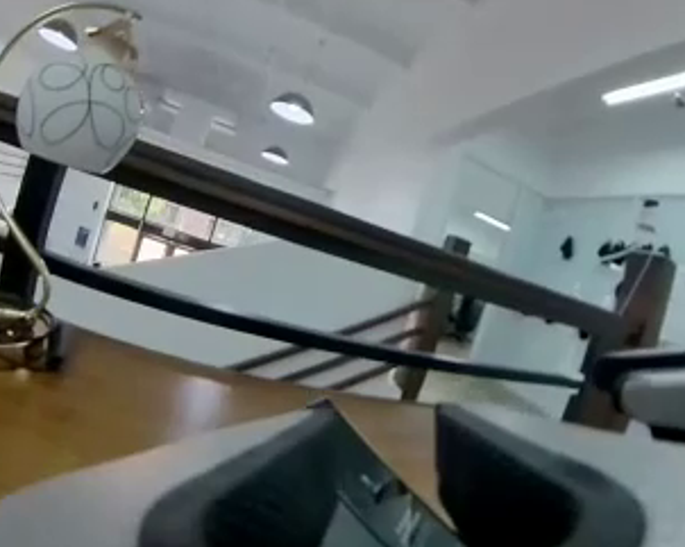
Judging by depth only, is point (536, 23) nearer to the viewer than point (468, 85)? Answer yes or no. yes
Which is nearest the camera out of point (540, 37) and point (377, 405)? point (377, 405)
Find the distance between point (134, 296) and the camera. (Unit: m) Digits only. 0.56
I wonder if point (450, 12) is further away from the camera than point (486, 343). Answer yes or no. no
How long would a straight line from point (536, 23) to point (486, 343) be, in m? Digits only. 4.11
Measure point (540, 37) to point (134, 296), straight line. (Unit: m) Digits only. 2.77
Estimate how far point (377, 405) lies from point (450, 12) in the physical scene. (Unit: m) Digits only. 4.27
